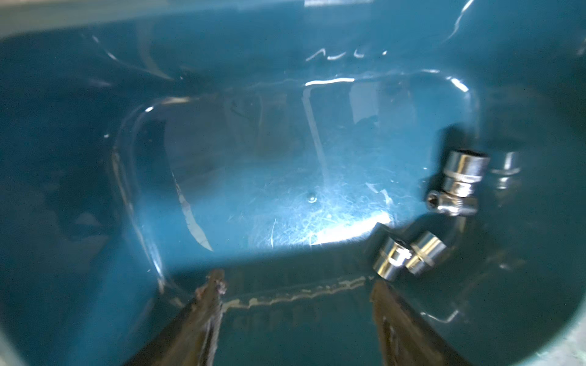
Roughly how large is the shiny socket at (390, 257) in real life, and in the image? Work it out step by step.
Real span ~ 2.6 cm
Opposite edges: (379, 275), (400, 244)
Span in the image = sqrt((400 - 379)**2 + (275 - 244)**2) = 37 px
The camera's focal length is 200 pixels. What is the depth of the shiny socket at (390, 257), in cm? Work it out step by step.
Distance = focal length * real span / span in the image = 200 * 2.6 / 37 = 14.1 cm
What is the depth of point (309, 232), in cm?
14.1
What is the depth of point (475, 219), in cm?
13.9
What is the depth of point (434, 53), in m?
0.114
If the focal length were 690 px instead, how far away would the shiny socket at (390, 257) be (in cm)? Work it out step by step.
Distance = focal length * real span / span in the image = 690 * 2.6 / 37 = 48.5 cm
